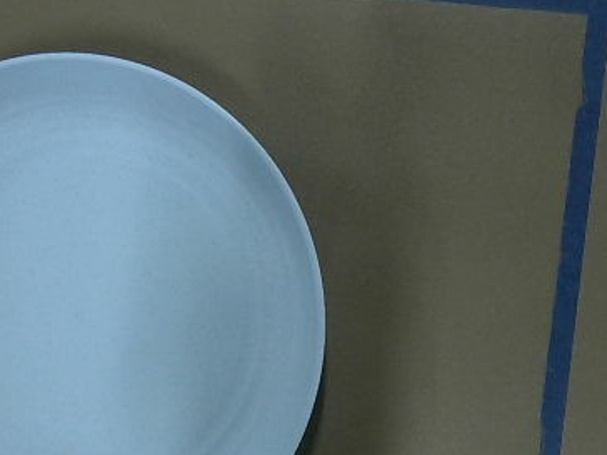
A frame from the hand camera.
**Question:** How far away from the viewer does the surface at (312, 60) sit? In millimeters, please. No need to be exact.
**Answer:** 343mm.

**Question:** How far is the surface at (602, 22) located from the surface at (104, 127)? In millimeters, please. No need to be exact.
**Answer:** 222mm.

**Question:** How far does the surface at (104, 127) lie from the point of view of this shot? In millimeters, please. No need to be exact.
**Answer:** 345mm.

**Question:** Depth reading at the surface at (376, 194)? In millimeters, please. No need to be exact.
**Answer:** 339mm.

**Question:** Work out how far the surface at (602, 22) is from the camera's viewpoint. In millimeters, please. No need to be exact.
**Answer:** 324mm.

